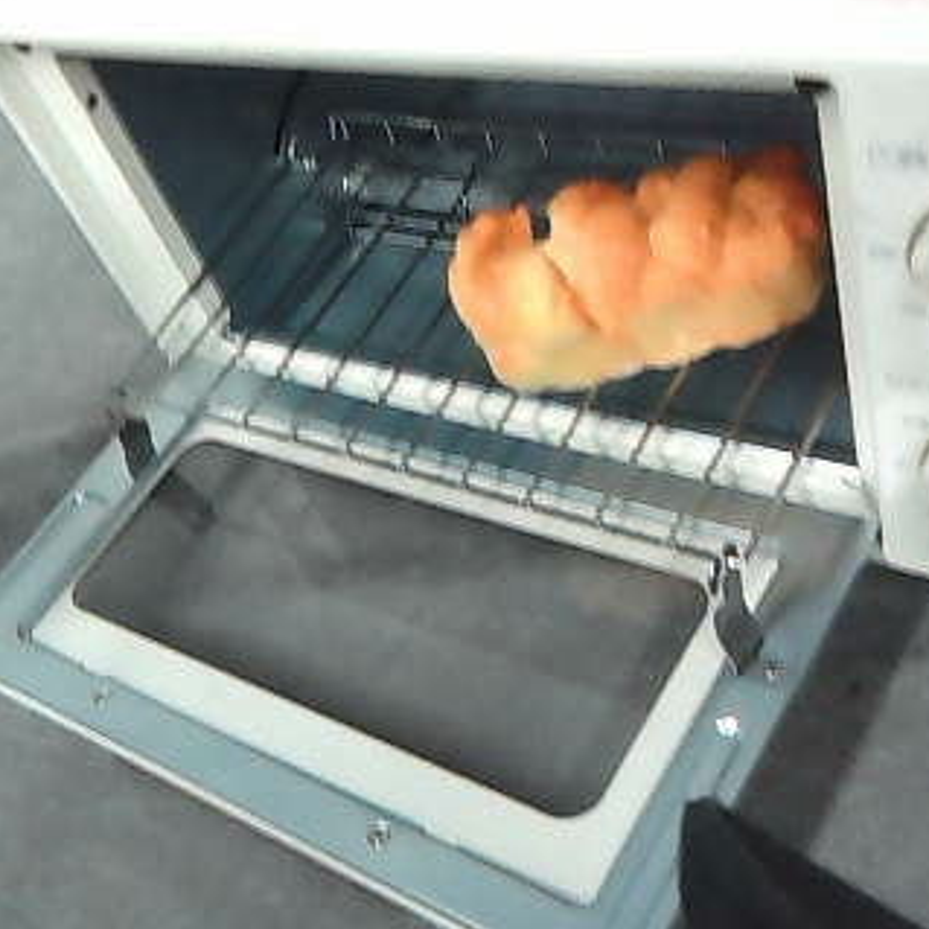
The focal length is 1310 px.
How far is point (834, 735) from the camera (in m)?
0.39
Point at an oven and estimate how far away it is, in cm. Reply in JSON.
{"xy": [426, 615], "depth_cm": 47.8}
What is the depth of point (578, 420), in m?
0.43
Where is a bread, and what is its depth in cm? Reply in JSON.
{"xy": [685, 266], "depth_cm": 36.3}
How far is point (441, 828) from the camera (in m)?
0.39
